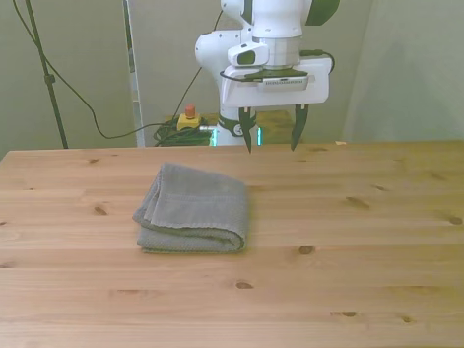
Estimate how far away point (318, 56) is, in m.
0.701
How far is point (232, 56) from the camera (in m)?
0.683
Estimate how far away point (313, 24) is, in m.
0.737
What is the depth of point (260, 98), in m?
0.720
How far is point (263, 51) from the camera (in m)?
0.662
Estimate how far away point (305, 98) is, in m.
0.719
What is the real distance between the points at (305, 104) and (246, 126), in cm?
11.7
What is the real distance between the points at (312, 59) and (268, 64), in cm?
9.4
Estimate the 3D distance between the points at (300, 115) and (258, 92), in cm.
9.9
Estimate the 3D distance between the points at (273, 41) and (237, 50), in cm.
7.1
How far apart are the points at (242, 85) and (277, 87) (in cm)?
6.3
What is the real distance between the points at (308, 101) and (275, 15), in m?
0.173
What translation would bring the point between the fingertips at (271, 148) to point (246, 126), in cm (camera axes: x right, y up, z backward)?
-5.5, 4.0, 3.3
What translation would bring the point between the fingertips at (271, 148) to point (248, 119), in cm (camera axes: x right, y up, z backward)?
-5.3, 5.2, 3.9
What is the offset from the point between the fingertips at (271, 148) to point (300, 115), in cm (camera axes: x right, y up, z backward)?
4.6, 5.9, 4.4
